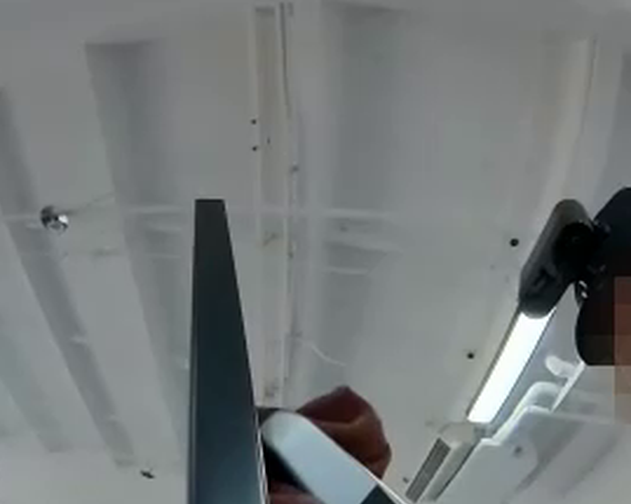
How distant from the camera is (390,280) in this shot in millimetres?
2694

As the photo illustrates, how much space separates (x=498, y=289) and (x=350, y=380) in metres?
1.422

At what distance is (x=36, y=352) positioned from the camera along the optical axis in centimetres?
351.5

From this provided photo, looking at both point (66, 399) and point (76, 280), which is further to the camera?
point (66, 399)

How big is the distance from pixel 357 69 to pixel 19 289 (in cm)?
387.9

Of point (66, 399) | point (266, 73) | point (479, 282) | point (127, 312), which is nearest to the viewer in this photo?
point (266, 73)

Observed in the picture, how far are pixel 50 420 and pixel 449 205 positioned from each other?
19.658 feet

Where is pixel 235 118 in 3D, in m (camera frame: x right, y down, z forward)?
(-0.490, -0.905, 2.396)

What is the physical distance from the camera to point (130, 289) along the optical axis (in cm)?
306.1

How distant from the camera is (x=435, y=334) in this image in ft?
9.226

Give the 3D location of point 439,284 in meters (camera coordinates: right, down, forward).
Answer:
(0.904, 0.210, 2.663)

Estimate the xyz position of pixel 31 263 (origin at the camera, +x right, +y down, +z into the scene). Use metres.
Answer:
(-2.859, -0.056, 2.976)

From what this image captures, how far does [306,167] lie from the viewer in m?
2.396

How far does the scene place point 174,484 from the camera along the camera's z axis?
441.3 cm

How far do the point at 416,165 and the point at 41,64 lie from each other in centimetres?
284.0

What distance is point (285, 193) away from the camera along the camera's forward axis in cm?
239.8

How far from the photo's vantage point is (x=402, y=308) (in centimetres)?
276.6

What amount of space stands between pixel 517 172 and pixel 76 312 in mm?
4109

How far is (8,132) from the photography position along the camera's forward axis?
2.513 m

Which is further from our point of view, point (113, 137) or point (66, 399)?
point (66, 399)

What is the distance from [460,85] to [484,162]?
1.576 ft

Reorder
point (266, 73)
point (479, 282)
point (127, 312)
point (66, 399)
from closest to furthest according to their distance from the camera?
point (266, 73) < point (479, 282) < point (127, 312) < point (66, 399)

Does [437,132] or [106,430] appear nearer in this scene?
[437,132]
